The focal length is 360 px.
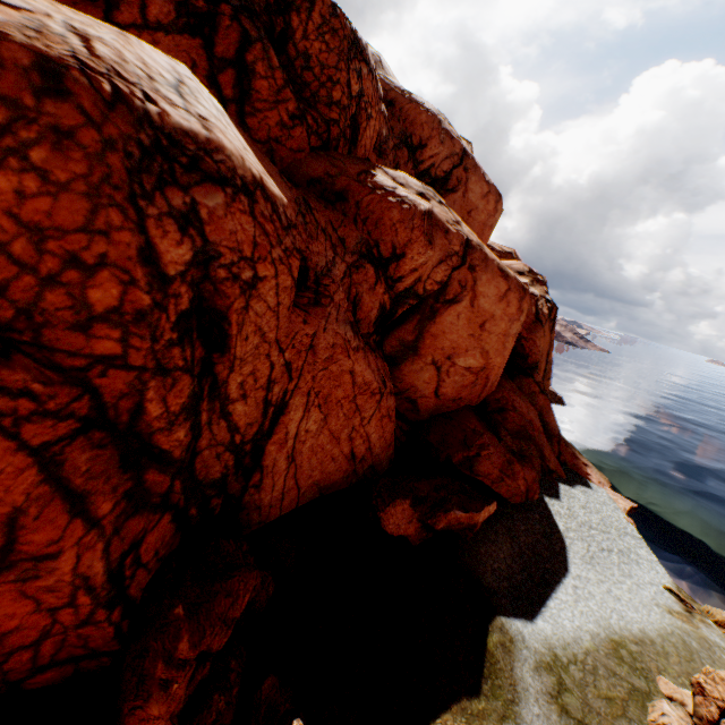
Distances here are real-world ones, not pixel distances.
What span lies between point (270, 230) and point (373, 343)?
9.00 m

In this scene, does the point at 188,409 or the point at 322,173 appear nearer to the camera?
the point at 188,409

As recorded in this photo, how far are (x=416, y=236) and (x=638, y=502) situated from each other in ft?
92.4

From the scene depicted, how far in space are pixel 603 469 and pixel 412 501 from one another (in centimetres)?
2776

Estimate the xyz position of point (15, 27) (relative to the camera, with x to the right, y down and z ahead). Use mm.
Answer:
(-5279, -5090, 5512)

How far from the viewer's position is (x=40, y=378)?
5551mm

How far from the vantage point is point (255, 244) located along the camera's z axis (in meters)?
8.80

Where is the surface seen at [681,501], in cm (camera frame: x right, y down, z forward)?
(2711, 1180, 3081)

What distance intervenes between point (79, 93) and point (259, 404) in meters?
7.88

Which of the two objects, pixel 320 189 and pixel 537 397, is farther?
pixel 537 397

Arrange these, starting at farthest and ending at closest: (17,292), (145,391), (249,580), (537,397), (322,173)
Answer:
(537,397) > (322,173) > (249,580) > (145,391) > (17,292)

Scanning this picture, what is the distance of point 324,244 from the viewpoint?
14078 millimetres

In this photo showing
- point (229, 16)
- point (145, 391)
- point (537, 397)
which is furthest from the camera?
point (537, 397)

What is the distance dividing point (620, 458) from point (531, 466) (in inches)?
883

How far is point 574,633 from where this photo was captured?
45.9 feet

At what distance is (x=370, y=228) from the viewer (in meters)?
16.5

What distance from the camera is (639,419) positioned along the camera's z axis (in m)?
54.2

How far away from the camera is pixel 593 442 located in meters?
39.3

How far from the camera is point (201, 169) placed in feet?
23.8

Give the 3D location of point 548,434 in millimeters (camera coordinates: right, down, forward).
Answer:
(15109, 5832, 29391)

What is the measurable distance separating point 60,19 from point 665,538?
120ft

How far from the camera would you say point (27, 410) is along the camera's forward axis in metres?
5.59
